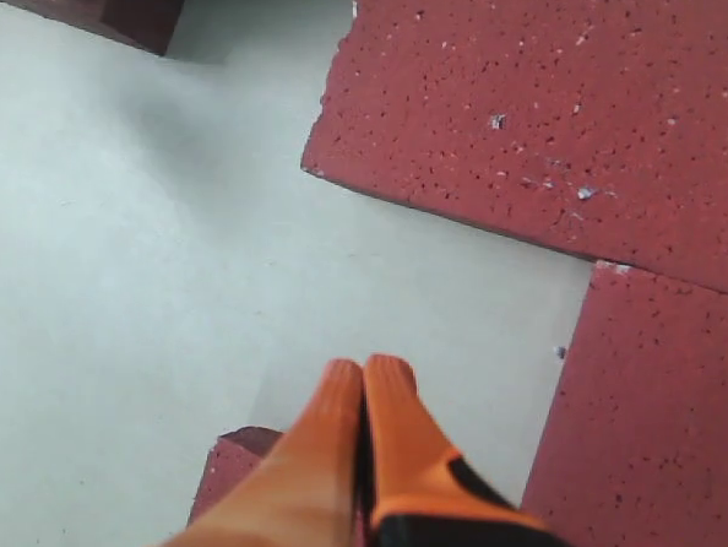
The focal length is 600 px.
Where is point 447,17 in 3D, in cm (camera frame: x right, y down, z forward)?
(3.3, -10.2, 23.6)

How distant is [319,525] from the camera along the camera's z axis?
0.216ft

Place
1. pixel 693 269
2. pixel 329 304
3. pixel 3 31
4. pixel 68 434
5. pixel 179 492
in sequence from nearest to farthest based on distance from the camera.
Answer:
pixel 693 269
pixel 329 304
pixel 179 492
pixel 68 434
pixel 3 31

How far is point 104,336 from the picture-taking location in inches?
14.07

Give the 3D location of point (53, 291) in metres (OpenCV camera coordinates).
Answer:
(-0.190, 0.011, 0.375)

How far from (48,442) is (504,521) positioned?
0.370 m

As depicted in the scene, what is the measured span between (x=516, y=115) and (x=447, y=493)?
0.178 m

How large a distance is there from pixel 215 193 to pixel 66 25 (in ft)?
0.547

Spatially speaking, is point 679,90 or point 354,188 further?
point 354,188

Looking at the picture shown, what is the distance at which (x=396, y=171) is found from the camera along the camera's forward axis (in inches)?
9.45

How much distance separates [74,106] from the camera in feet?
1.241

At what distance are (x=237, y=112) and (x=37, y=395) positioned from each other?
0.693 feet

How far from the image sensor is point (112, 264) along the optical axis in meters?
0.359

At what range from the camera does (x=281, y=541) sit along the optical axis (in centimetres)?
6.2

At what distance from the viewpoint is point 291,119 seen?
317 mm

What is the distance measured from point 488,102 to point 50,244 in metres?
0.289

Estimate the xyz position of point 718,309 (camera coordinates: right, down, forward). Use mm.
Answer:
(114, 12, 197)

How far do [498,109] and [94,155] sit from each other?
258 millimetres

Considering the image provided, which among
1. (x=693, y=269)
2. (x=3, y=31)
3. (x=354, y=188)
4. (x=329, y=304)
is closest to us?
(x=693, y=269)

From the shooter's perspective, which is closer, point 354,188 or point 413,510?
point 413,510

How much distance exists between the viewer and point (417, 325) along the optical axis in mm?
283

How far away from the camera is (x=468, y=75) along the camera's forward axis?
0.760ft

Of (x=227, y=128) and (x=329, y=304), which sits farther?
(x=227, y=128)
